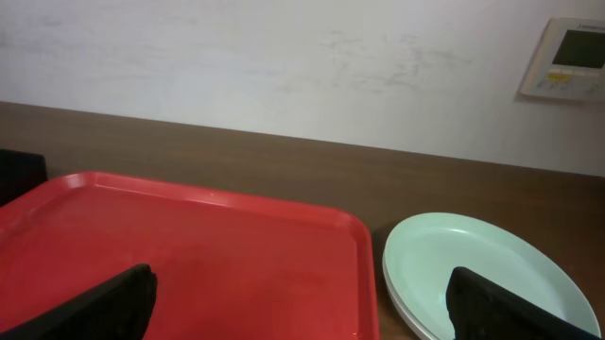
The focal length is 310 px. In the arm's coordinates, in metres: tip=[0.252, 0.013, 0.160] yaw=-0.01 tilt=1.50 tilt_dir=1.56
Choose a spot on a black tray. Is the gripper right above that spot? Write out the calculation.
Black tray: at (19, 172)
Going straight down, the gripper lands: below the image
Offset right in the image ≈ -0.332 m
Offset up in the image ≈ 0.252 m
Image right, in the arm's axes = (cos(yaw), sin(yaw)) = (cos(-0.01), sin(-0.01)) = (1.000, -0.010)
Image up, in the arm's axes = (-sin(yaw), cos(yaw)) = (0.010, 1.000)
Move = offset right · image right + offset up · image up = -0.332 · (1.000, -0.010) + 0.252 · (0.010, 1.000) = (-0.329, 0.255) m
Goal = tip + move = (0.252, 0.013) + (-0.329, 0.255) = (-0.077, 0.268) m
Length of the move = √((-0.329)² + 0.255²) = 0.416 m
Lined up (within 0.02 m)? 0.416 ≥ 0.02, so no
